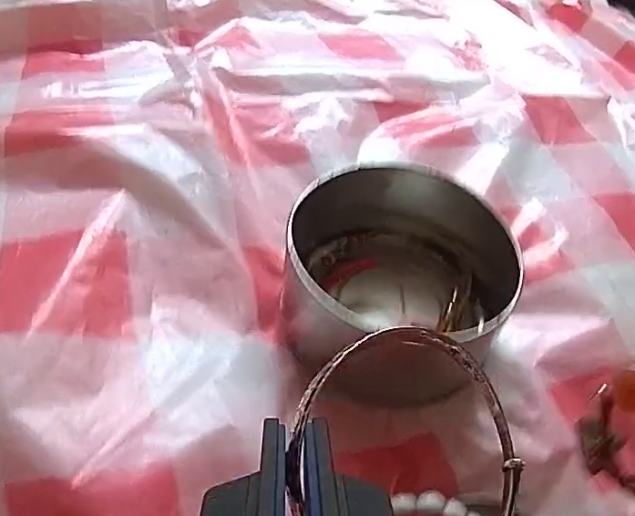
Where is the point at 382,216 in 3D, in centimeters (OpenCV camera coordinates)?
(3.1, -2.0, 26.4)

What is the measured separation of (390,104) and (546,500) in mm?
258

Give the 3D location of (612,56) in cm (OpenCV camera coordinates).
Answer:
(32.4, -22.4, 52.7)

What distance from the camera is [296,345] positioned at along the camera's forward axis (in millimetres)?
226

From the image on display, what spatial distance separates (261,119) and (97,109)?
0.094 meters

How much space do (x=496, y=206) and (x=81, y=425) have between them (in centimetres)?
24.2

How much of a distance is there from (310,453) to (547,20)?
0.633 meters

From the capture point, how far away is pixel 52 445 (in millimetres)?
154

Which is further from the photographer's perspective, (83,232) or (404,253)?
(404,253)

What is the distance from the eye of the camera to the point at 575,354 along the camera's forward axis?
0.791 feet

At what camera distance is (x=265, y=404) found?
0.198m

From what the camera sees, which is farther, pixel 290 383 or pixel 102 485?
pixel 290 383

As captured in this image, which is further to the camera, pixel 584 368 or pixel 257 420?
pixel 584 368

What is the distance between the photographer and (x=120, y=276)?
0.217 meters

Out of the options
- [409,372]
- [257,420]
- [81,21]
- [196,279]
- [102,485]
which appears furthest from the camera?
[81,21]

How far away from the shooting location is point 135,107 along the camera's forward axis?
11.44 inches

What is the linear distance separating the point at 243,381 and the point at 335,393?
40 mm

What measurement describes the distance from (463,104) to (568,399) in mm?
227

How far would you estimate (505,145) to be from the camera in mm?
347

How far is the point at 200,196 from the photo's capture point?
25.9 centimetres

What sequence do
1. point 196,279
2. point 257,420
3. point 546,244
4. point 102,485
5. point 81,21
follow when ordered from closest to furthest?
1. point 102,485
2. point 257,420
3. point 196,279
4. point 546,244
5. point 81,21

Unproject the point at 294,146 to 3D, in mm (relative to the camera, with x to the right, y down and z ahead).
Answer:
(-13, -63, 315)

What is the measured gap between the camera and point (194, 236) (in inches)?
9.76
